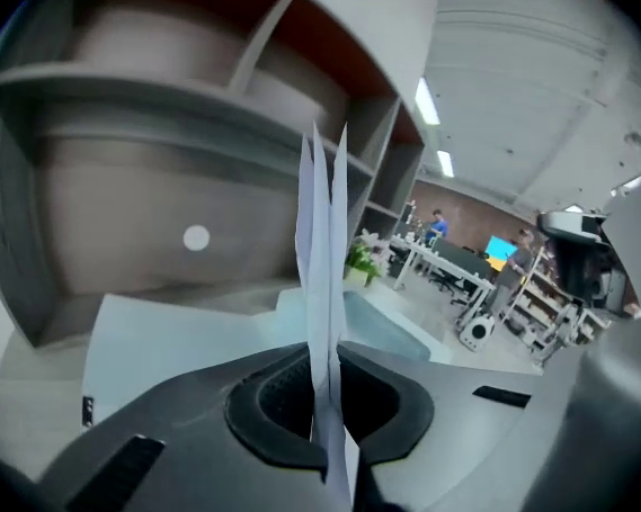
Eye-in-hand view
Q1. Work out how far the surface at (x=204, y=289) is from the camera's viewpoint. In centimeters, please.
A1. 31.4 centimeters

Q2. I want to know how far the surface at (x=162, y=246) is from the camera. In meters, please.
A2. 0.241 meters

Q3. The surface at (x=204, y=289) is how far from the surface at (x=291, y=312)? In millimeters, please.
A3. 192 millimeters

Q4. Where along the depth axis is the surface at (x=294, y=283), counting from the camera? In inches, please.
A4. 18.5 inches

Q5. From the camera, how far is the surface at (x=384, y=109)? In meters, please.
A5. 0.312 meters

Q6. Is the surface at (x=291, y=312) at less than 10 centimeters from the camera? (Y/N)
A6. N

